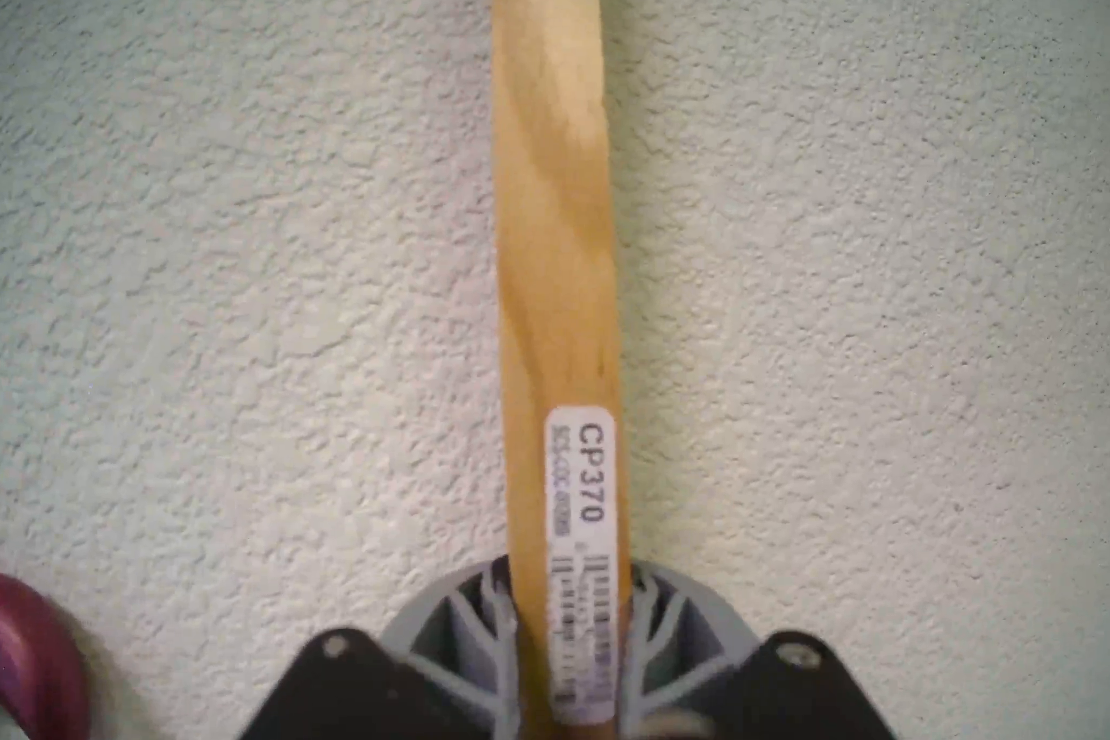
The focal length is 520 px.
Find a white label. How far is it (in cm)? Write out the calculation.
Position in the image: (582, 462)
Edges: (547, 566), (618, 564)
Span in pixels = sqrt((618 - 547)^2 + (566 - 564)^2) = 71 px
Physical span ≈ 1.1 cm
Depth = focal length * physical span / span in pixels = 520 * 1.1 / 71 = 8.1 cm
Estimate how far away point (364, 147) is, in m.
0.11
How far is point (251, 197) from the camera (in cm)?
10.2
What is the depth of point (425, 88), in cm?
10.9
